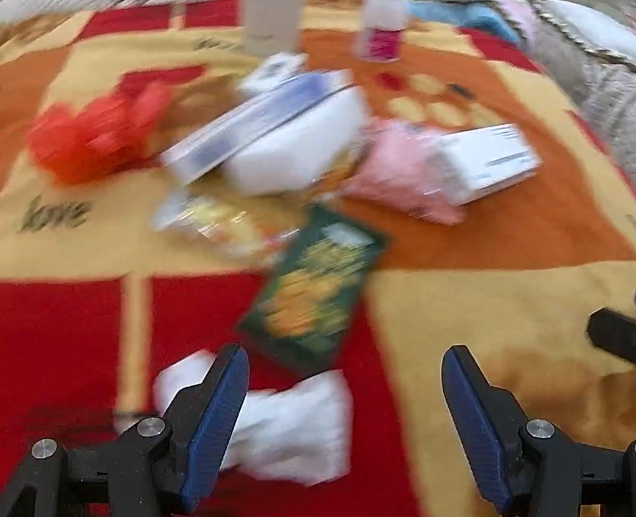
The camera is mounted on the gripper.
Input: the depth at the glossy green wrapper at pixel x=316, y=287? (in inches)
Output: approximately 7.8 inches
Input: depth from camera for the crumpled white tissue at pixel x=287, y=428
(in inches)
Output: approximately 5.6 inches
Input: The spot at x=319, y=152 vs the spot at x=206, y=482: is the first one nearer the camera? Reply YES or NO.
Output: NO
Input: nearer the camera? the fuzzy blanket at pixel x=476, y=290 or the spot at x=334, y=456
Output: the spot at x=334, y=456
